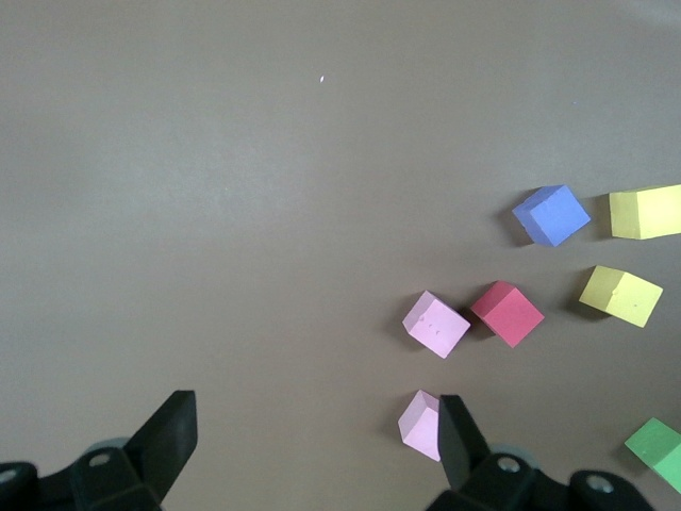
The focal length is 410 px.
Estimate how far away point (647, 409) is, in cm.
63.1
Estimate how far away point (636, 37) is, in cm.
57.0
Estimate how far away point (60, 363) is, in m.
0.63
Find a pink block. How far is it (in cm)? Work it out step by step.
Position in the image: (421, 425)
Opposite edges: (418, 391), (419, 451)
Apparent size = √((419 - 418)² + (451 - 391)²) = 60 px
Real size ≈ 8.5 cm
Distance = focal length · real size / apparent size = 410 · 8.5 / 60 = 58.1 cm
